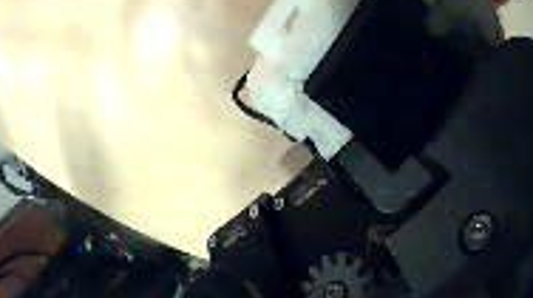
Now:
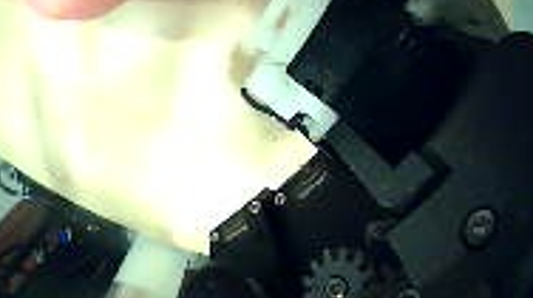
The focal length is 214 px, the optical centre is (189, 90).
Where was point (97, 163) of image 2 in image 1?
[201, 161]
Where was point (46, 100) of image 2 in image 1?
[101, 26]
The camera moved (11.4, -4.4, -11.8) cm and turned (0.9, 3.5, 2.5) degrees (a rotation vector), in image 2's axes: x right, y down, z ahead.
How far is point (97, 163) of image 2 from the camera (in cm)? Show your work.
Match in image 1: (201, 161)
Lens distortion: too large to triangulate
Estimated depth ≈ 24.4 cm
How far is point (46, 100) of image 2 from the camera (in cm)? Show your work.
Match in image 1: (101, 26)
Lens distortion: too large to triangulate
Estimated depth ≈ 23.0 cm
